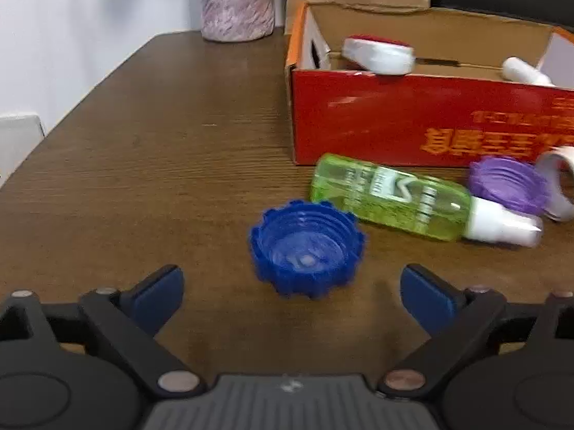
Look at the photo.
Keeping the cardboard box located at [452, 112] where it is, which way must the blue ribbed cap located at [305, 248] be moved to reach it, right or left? right
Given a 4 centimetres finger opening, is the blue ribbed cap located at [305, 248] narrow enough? nope
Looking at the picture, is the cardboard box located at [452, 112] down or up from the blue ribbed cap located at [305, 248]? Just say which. up
